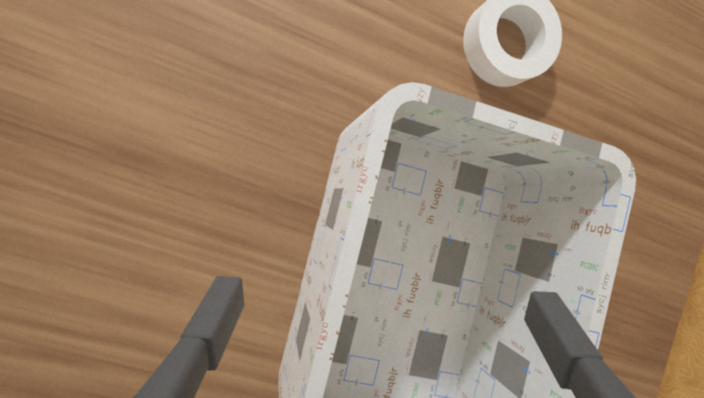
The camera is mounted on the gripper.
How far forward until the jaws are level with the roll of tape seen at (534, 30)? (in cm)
15.7 cm
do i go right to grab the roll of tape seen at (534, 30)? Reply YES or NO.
YES
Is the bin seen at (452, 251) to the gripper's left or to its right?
right
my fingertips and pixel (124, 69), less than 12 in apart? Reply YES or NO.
YES
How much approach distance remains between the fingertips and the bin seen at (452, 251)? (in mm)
102 mm
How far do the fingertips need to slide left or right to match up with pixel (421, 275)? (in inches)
1.1 in to the right
